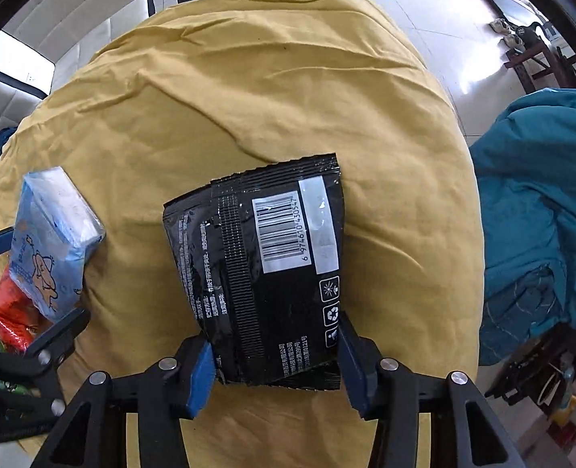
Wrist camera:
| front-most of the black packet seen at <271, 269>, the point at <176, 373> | The point at <176, 373>. |
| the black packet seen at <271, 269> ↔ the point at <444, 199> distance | 9.0 cm. |
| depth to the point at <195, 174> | 10.7 cm. |
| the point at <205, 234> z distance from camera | 9.1 cm. |
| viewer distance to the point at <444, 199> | 10.5 cm. |
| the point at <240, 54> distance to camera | 10.3 cm. |
